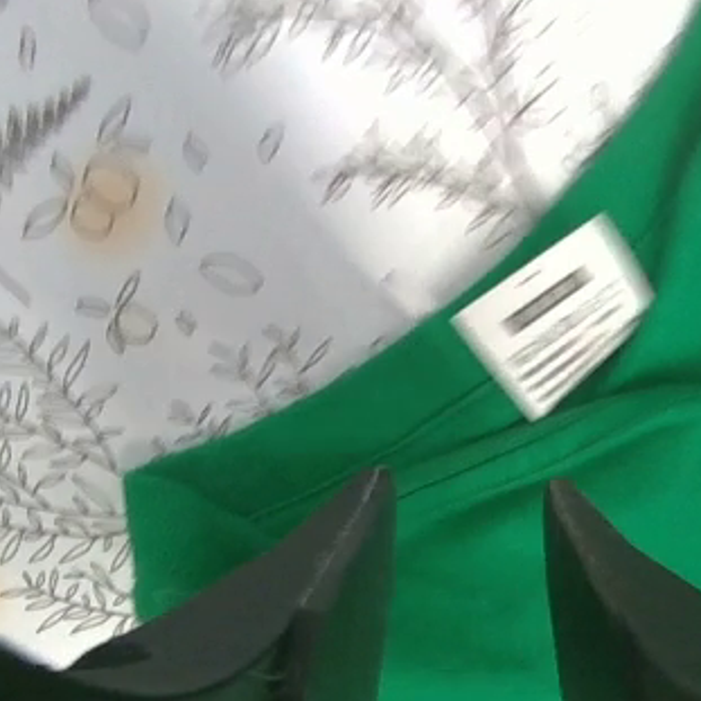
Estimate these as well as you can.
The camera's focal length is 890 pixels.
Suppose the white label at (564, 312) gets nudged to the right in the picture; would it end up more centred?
No
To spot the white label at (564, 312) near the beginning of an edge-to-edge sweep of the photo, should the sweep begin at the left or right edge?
Right
